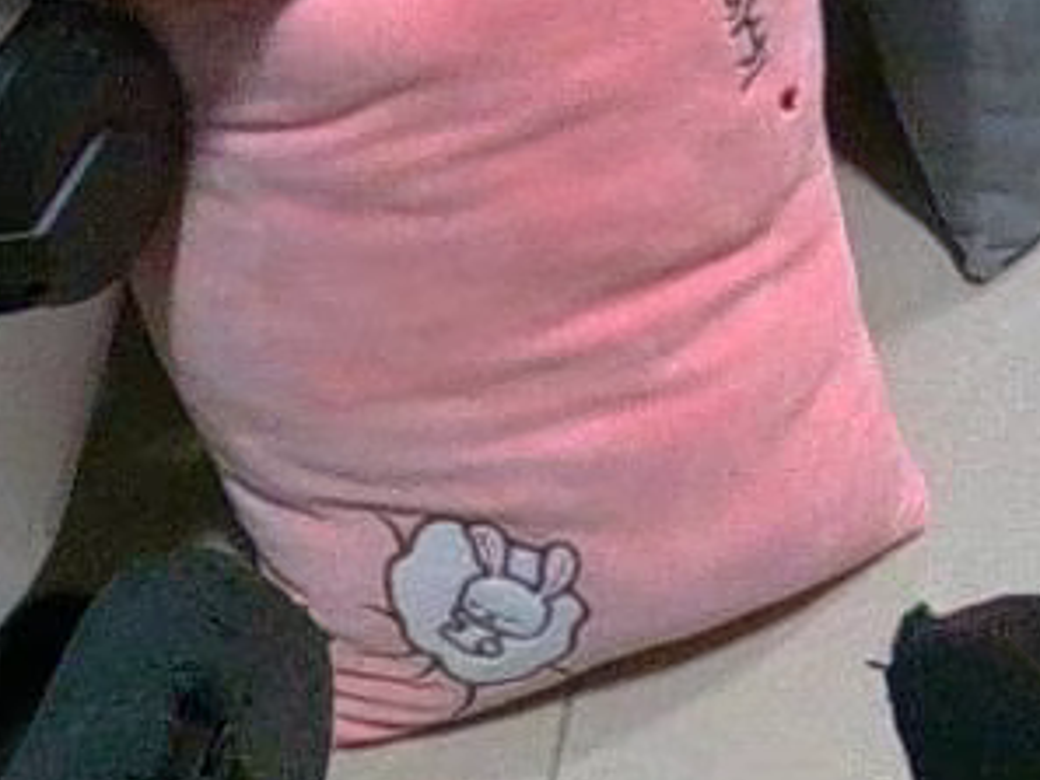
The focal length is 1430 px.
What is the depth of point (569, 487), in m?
0.502
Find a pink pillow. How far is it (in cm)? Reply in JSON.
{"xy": [498, 295], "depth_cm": 44.3}
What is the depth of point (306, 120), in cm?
39.8
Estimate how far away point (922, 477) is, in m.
0.612
